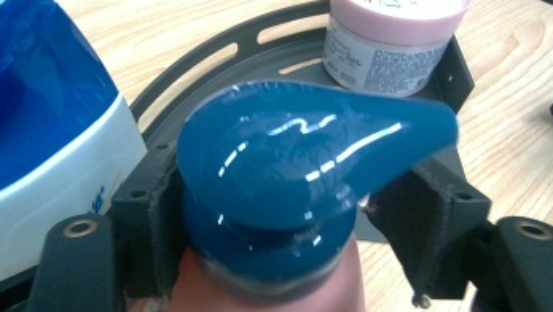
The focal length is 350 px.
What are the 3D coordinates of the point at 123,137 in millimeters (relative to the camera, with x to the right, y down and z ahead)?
(-33, -4, 73)

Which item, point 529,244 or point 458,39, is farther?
point 458,39

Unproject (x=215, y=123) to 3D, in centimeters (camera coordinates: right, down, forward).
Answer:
(-1.0, -0.5, 5.6)

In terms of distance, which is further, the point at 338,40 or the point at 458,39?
the point at 458,39

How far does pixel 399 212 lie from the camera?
0.091 metres

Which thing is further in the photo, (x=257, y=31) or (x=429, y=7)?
(x=257, y=31)

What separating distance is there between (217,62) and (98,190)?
0.807ft

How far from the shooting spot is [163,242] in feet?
0.226

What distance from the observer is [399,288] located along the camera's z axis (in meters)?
0.191

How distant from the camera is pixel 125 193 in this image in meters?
0.066

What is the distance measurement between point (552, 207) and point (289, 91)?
24.7 centimetres

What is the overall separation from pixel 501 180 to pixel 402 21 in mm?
125

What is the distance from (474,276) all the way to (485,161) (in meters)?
0.205

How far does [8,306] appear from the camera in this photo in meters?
0.054

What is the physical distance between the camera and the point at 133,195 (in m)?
0.066

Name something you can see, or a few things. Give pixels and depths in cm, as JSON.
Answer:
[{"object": "pump bottle", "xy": [289, 177], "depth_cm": 5.3}]

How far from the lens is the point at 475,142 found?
26.1 centimetres

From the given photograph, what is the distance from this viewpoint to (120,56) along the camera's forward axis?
305 millimetres
